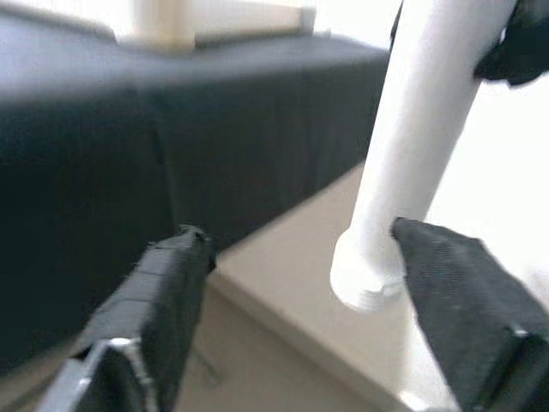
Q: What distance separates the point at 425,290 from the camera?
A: Approximately 0.084 metres.
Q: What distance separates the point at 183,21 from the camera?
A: Approximately 0.241 metres.
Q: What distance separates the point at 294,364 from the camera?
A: Approximately 0.863 metres.
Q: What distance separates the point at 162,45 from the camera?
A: Approximately 0.239 metres.
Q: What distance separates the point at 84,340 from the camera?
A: Approximately 0.062 metres.
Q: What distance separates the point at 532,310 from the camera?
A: Approximately 0.061 metres.
